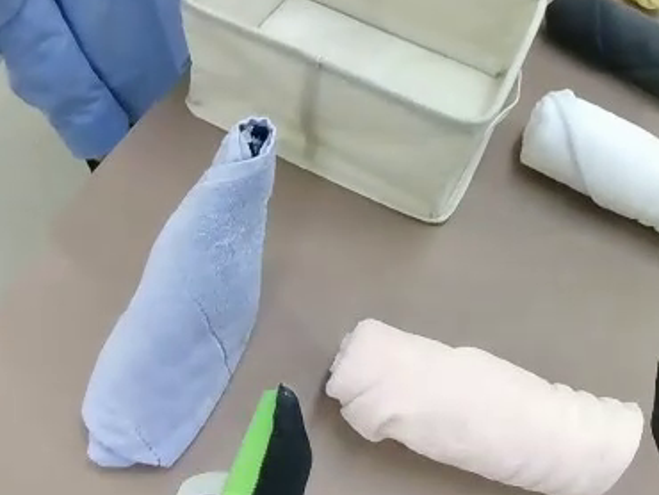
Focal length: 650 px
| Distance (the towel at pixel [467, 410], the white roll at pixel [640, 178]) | 29.5 centimeters |
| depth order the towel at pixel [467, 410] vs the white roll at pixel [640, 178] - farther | the white roll |
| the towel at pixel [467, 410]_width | 8.1 centimeters |
